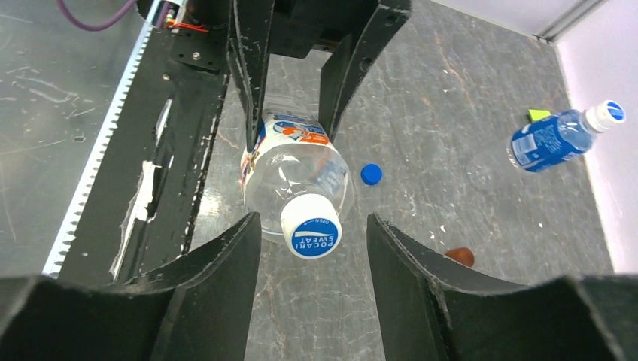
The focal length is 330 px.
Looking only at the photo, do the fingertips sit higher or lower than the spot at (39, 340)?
The fingertips are higher in the photo.

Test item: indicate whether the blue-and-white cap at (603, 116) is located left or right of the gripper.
From what I can see, right.

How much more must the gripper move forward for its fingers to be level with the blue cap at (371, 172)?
Roughly 22.8 cm ahead of the tips.

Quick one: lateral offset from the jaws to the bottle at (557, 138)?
My estimate is 29.7 cm right.

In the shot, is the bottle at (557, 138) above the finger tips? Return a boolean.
True.

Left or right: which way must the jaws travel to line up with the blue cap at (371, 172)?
Pretty sure it's right.

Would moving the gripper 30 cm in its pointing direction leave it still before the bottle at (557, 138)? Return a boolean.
false

